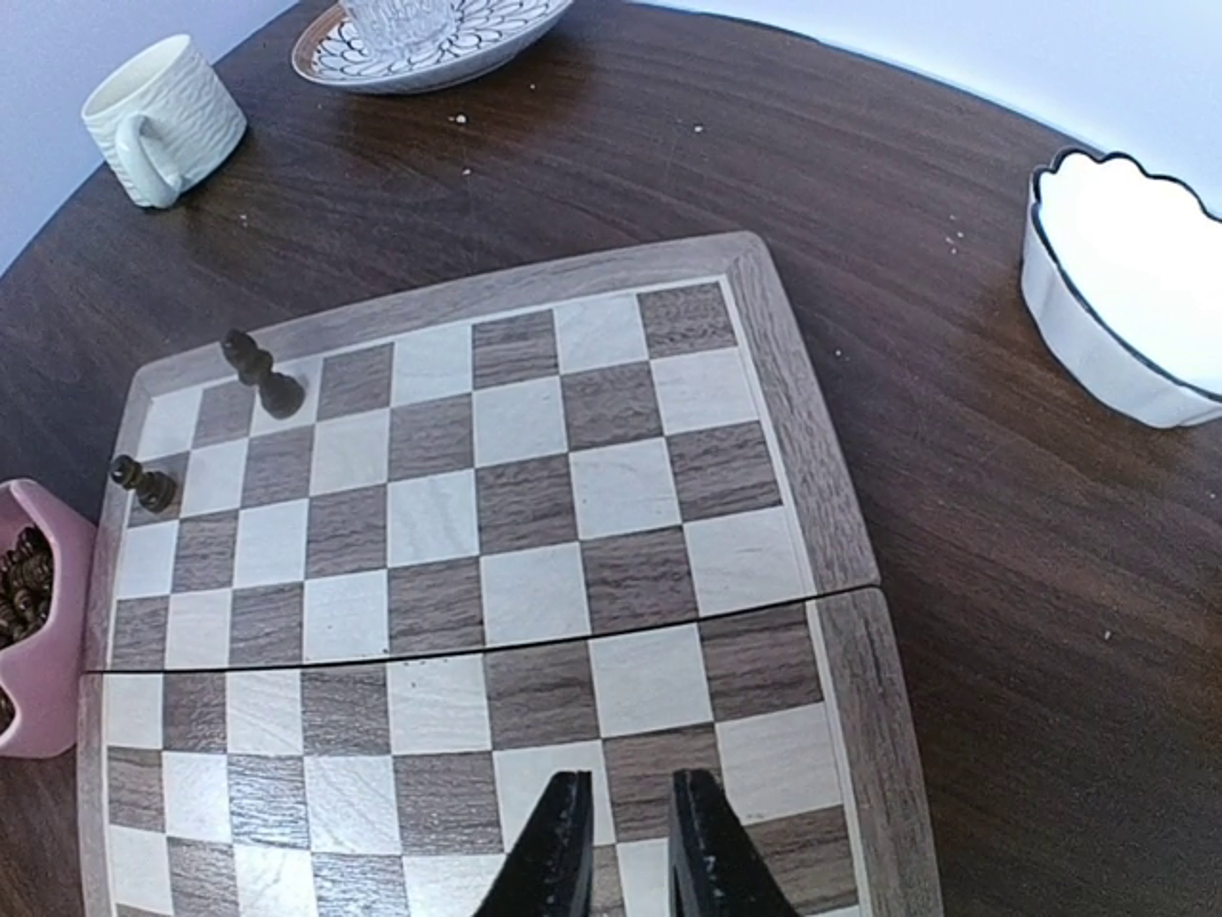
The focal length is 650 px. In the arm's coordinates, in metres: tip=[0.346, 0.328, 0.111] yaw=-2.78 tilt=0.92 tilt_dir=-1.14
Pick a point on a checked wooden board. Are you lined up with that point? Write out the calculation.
Checked wooden board: pixel (548, 533)
Going straight down, the gripper lands at: (658, 792)
Error right in the picture ~ -0.031 m
Error up in the picture ~ 0.075 m
Picture right, in the arm's axes = (cos(yaw), sin(yaw)) = (cos(-2.78), sin(-2.78)) = (-0.935, -0.354)
Picture up, in the arm's axes = (-sin(yaw), cos(yaw)) = (0.354, -0.935)
Move = error right * picture right + error up * picture up = -0.031 * (-0.935, -0.354) + 0.075 * (0.354, -0.935) = (0.056, -0.059) m
Target = tip + move = (0.346, 0.328) + (0.056, -0.059) = (0.402, 0.269) m
Distance to move = sqrt(0.056**2 + (-0.059)**2) = 0.081 m
Lined up (within 0.02 m)? 0.081 >= 0.02, so no
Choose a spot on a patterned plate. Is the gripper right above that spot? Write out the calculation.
Patterned plate: pixel (447, 67)
Going straight down, the gripper lands at: (658, 792)
Error right in the picture ~ -0.100 m
Error up in the picture ~ 0.343 m
Picture right, in the arm's axes = (cos(yaw), sin(yaw)) = (cos(-2.78), sin(-2.78)) = (-0.935, -0.354)
Picture up, in the arm's axes = (-sin(yaw), cos(yaw)) = (0.354, -0.935)
Move = error right * picture right + error up * picture up = -0.100 * (-0.935, -0.354) + 0.343 * (0.354, -0.935) = (0.215, -0.285) m
Target = tip + move = (0.346, 0.328) + (0.215, -0.285) = (0.561, 0.043) m
Distance to move = sqrt(0.215**2 + (-0.285)**2) = 0.357 m
Lined up (within 0.02 m)? 0.357 >= 0.02, so no
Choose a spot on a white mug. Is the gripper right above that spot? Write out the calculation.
White mug: pixel (163, 119)
Going straight down, the gripper lands at: (658, 792)
Error right in the picture ~ -0.288 m
Error up in the picture ~ 0.333 m
Picture right, in the arm's axes = (cos(yaw), sin(yaw)) = (cos(-2.78), sin(-2.78)) = (-0.935, -0.354)
Picture up, in the arm's axes = (-sin(yaw), cos(yaw)) = (0.354, -0.935)
Move = error right * picture right + error up * picture up = -0.288 * (-0.935, -0.354) + 0.333 * (0.354, -0.935) = (0.387, -0.209) m
Target = tip + move = (0.346, 0.328) + (0.387, -0.209) = (0.733, 0.119) m
Distance to move = sqrt(0.387**2 + (-0.209)**2) = 0.440 m
Lined up (within 0.02 m)? 0.440 >= 0.02, so no
